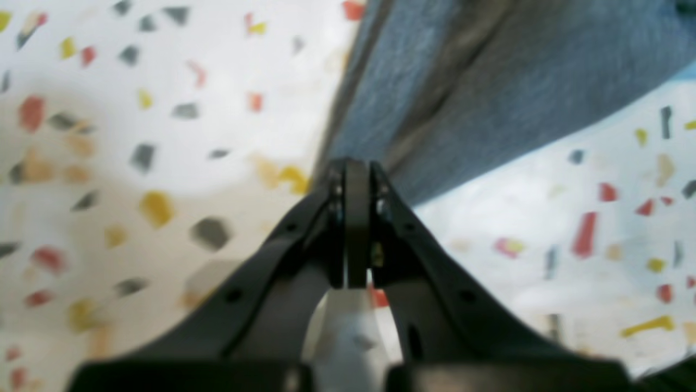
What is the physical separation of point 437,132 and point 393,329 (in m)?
0.084

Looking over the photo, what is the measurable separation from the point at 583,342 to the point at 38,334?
0.767 feet

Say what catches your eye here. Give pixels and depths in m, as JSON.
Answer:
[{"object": "t-shirt", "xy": [490, 81], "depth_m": 0.118}]

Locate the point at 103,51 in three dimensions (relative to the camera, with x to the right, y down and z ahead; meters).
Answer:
(-0.100, -0.059, 0.116)

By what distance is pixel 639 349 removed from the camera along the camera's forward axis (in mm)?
129

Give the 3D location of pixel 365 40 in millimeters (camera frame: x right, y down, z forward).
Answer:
(5, -62, 115)

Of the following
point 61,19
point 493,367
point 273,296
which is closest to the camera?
point 493,367

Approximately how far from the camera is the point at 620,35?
116 millimetres

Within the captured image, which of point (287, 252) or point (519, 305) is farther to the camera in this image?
point (519, 305)

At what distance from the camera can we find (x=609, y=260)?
0.420 feet

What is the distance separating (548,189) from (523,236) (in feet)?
0.074

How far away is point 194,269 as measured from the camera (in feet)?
0.404

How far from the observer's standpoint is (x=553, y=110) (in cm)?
11.9

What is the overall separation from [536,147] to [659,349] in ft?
0.352

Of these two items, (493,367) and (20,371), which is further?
(20,371)

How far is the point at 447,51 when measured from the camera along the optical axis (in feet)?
0.383

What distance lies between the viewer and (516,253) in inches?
4.99

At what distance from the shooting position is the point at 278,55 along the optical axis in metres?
0.117
